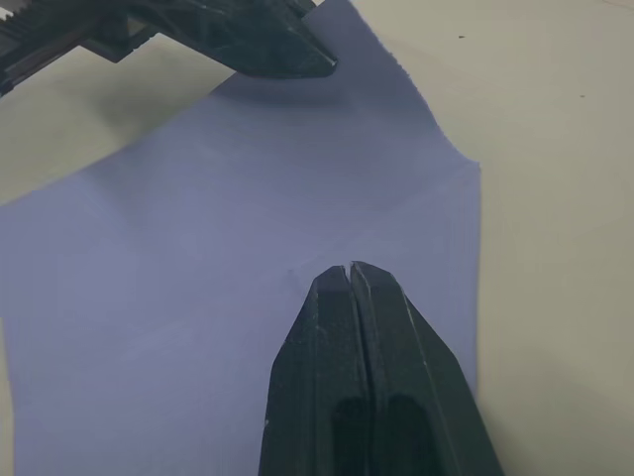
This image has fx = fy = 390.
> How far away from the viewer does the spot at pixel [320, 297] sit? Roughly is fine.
~0.07 meters
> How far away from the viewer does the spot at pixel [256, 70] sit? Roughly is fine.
~0.12 meters
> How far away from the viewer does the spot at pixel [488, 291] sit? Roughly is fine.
~0.10 meters
